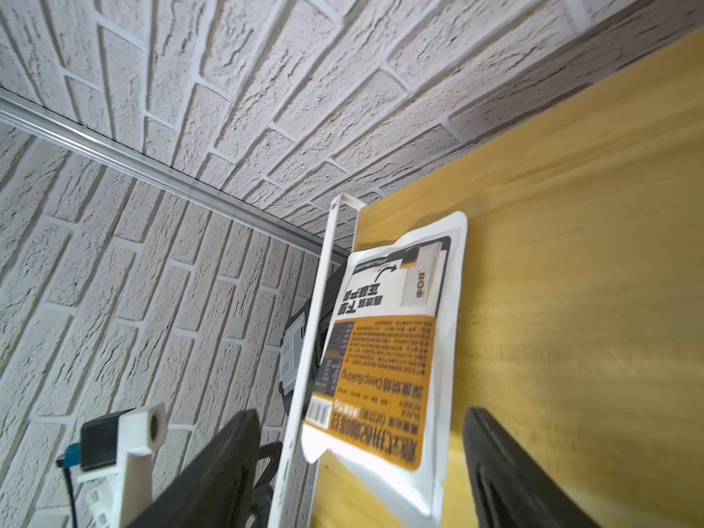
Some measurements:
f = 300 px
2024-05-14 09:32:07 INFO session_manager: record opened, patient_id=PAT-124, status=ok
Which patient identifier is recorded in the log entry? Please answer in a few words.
Patient identifier PAT-124

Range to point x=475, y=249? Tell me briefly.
In this image, the depth of point x=475, y=249 is roughly 0.136 metres.

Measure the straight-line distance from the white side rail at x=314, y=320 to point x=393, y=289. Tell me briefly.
Between the white side rail at x=314, y=320 and point x=393, y=289, the distance is 0.065 metres.

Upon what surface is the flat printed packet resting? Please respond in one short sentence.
The packet is resting on a yellowish-brown, wood-look surface.

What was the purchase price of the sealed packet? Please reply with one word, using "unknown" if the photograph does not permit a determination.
Unknown

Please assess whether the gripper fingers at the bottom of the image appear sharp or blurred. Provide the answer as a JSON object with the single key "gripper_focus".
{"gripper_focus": "blurred"}

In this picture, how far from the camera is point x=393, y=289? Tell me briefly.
Point x=393, y=289 lies at roughly 0.154 metres from the camera.

